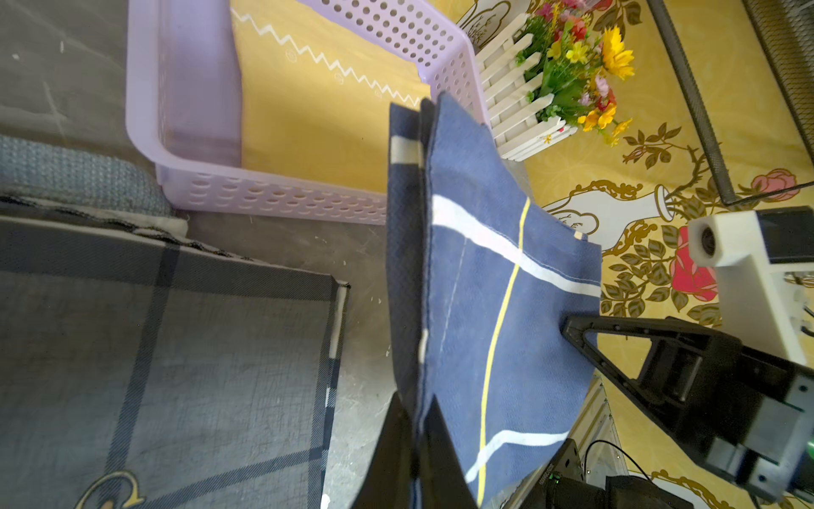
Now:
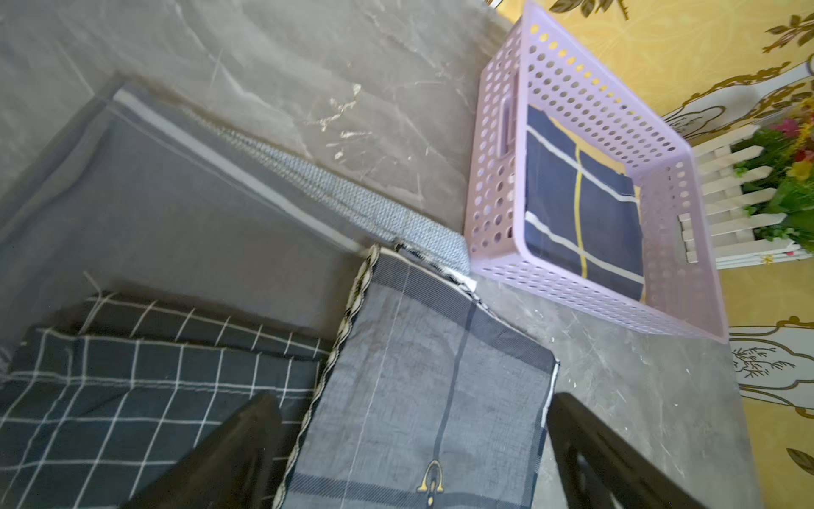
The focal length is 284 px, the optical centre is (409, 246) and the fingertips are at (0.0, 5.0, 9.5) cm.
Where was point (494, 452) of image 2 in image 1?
[262, 411]
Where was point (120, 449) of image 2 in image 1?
out of view
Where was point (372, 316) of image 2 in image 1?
out of view
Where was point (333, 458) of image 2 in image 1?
out of view
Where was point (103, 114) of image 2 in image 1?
out of view
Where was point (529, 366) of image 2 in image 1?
[296, 301]
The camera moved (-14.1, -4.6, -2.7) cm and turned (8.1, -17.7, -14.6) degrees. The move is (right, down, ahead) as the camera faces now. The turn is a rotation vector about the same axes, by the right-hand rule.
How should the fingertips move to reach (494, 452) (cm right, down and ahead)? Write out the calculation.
Match in image 1: (262, 411)
Lens distortion: small
With the camera's turn undone = (262, 411) rotated by (-8.1, 17.7, 14.6) degrees = (314, 413)
Shift in x = 314 - 494 = -180 px
Pixels from centre = 314 - 409 = -95 px
Depth = (focal length * move right - pixels from centre * move ahead) / shift = (284 * (-14.1) - (-95) * (-2.7)) / (-180) = (-4004.4 - 256.5) / (-180) = -4260.9 / (-180) = 23.7 cm
Right of the camera ≈ 7.1 cm
Down from the camera ≈ 16.1 cm
From the fingertips = (right, down, depth) - fingertips = (7.1, 16.1, 23.7) - (0.0, 5.0, 9.5) = (7.1, 11.1, 14.2) cm
Would closing now pinch that exact spot? no
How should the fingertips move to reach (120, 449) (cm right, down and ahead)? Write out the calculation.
Match in image 1: out of view, so can't triangulate
Estimated depth ≈ 12.8 cm
Right of the camera ≈ -13.0 cm
Down from the camera ≈ 8.6 cm
From the fingertips = (right, down, depth) - fingertips = (-13.0, 8.6, 12.8) - (0.0, 5.0, 9.5) = (-13.0, 3.6, 3.3) cm
Would closing now pinch that exact spot? no
